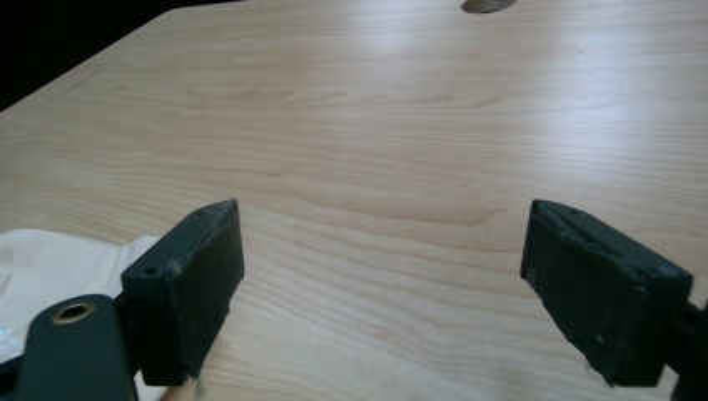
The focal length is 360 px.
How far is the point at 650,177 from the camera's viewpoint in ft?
0.560

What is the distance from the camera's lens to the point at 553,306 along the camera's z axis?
0.084 metres

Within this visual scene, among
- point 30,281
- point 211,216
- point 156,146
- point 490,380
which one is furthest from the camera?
point 156,146

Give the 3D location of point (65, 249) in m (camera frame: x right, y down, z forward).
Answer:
(-0.186, 0.032, 0.233)

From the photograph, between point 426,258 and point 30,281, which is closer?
point 426,258

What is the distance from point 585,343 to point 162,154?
0.302m

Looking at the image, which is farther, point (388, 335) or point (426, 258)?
point (426, 258)

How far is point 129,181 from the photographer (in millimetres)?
274

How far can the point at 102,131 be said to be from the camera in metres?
0.348

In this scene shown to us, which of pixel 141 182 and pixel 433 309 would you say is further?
pixel 141 182

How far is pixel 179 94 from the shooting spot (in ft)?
1.202

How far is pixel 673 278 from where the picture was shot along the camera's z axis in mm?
60

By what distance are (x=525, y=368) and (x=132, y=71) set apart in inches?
20.33

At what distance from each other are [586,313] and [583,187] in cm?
12.4

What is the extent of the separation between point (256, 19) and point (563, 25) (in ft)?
1.210

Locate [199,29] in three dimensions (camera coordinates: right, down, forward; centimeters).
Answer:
(-21.7, -24.1, 50.9)

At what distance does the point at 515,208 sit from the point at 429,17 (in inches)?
10.10

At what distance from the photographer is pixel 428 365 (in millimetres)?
136

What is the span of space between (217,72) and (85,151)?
0.476 ft

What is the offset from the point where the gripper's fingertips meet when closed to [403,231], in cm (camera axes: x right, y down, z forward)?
(1.6, 0.9, 7.0)

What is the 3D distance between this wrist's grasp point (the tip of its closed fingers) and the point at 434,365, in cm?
6.4

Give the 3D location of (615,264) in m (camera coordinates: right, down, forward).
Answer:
(0.048, 0.012, 0.065)

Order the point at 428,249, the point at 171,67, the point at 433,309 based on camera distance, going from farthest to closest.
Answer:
the point at 171,67 > the point at 428,249 > the point at 433,309

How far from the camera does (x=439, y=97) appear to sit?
0.839 ft

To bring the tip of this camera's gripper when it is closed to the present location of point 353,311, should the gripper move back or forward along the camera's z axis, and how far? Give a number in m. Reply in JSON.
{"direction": "forward", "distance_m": 0.046}

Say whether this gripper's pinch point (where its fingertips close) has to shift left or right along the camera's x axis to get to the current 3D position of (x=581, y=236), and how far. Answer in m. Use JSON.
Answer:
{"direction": "right", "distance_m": 0.039}

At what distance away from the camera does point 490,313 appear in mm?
145
